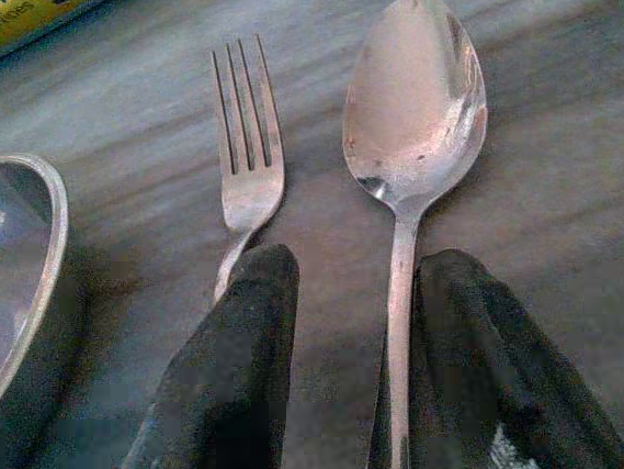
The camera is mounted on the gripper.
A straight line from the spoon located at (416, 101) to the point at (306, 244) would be 5.2 centimeters long.
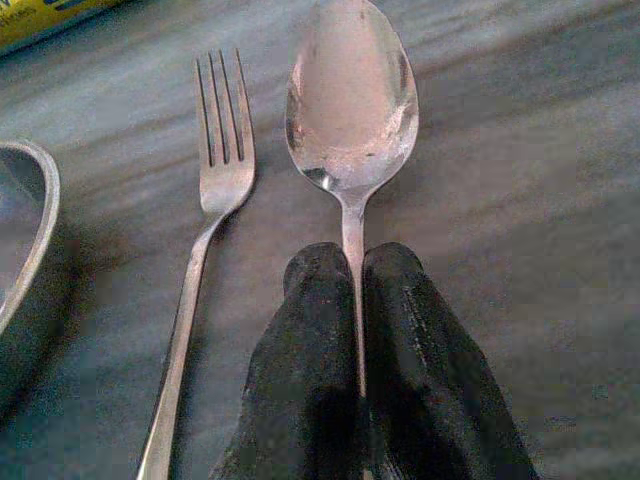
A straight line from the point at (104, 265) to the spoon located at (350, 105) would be 9.5 centimeters long.
